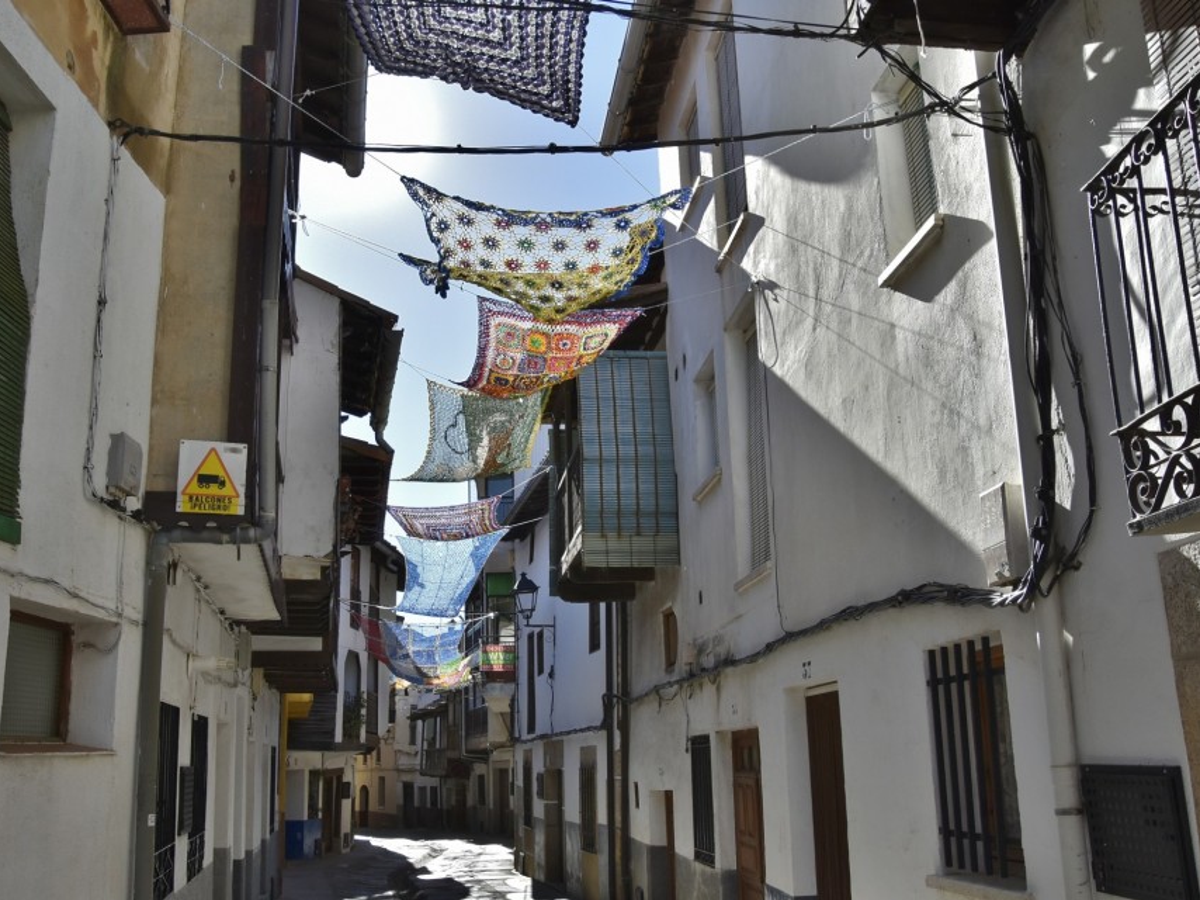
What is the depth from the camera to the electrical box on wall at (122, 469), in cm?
613.7
